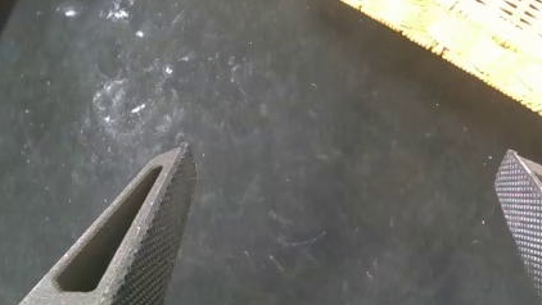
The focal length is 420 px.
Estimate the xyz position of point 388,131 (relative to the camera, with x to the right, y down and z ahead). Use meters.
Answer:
(0.076, -0.014, 0.266)

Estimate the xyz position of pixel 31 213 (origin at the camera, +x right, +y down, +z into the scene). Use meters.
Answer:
(-0.181, 0.047, 0.333)

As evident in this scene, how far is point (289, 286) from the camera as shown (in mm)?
268

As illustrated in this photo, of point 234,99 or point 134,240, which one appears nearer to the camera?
point 134,240

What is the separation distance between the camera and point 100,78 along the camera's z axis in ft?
1.10

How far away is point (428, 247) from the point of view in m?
0.25

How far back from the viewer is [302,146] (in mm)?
281

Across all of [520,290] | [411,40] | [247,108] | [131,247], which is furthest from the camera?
[247,108]

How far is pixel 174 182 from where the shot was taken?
4.60 inches

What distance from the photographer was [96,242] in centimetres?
9.6

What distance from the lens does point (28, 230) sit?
0.33m

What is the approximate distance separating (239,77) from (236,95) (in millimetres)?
13

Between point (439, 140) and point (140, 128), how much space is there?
0.21 m

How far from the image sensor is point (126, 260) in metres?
0.09

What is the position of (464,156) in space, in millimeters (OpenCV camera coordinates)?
(120, 3, 249)

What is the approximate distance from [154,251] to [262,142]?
0.627 ft

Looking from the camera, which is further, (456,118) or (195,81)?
(195,81)

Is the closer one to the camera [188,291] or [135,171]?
[188,291]

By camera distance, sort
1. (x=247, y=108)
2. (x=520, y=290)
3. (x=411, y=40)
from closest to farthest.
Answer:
(x=520, y=290) < (x=411, y=40) < (x=247, y=108)

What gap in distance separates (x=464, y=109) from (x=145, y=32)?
0.775ft

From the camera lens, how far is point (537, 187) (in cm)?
9.3

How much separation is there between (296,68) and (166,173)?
19.2cm

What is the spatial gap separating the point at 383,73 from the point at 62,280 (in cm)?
23.3
